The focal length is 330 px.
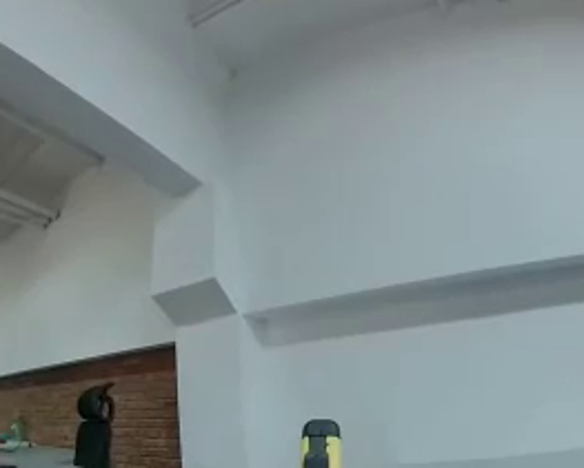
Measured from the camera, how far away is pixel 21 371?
242.6 centimetres

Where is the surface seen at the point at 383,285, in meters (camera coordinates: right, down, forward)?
(0.356, 0.190, 1.283)

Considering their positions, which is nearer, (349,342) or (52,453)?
(349,342)

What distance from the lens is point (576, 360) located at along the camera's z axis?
966mm

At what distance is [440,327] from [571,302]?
55.2cm

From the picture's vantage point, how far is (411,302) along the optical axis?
4.425 feet

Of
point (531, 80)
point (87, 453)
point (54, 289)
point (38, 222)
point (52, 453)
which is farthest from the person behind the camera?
point (38, 222)

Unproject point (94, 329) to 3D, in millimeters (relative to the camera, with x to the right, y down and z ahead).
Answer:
(-1351, 571, 2065)

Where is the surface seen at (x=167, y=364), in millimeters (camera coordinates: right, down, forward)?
(-757, 739, 1840)

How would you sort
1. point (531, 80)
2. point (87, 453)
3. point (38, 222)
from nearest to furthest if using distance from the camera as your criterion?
point (87, 453) < point (531, 80) < point (38, 222)

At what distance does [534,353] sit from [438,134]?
1.017 meters

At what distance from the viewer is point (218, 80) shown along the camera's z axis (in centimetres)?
214.3

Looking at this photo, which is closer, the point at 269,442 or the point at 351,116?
the point at 269,442

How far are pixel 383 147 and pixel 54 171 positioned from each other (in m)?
2.860

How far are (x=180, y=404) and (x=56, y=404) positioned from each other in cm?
167.4

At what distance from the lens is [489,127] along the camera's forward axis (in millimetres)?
1368

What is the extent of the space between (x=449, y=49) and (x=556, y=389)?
1683 mm

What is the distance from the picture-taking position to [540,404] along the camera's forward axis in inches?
37.70

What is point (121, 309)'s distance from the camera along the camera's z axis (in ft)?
6.548

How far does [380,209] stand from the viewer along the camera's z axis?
1422 mm

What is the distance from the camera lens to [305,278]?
144.4cm

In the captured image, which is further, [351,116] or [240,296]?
[351,116]

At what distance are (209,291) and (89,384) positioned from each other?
1505mm
